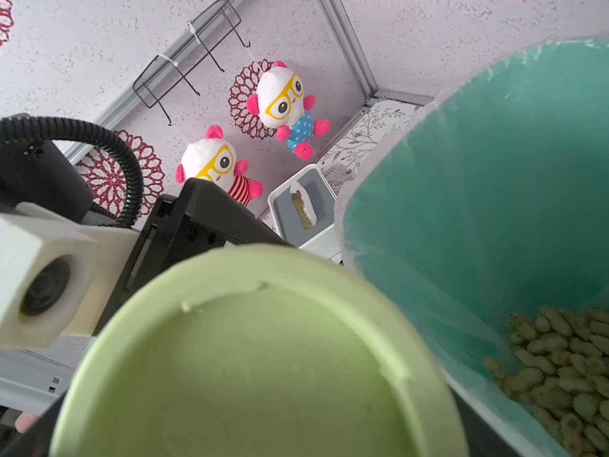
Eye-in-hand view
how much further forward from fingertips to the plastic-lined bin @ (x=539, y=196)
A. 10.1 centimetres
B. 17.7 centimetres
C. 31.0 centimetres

B

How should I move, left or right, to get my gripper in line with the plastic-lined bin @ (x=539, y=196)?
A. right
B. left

A

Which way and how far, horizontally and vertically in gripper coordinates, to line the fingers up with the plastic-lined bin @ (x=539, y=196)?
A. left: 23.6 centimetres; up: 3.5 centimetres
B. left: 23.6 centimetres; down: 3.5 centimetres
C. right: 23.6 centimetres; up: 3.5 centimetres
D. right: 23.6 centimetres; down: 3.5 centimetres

D

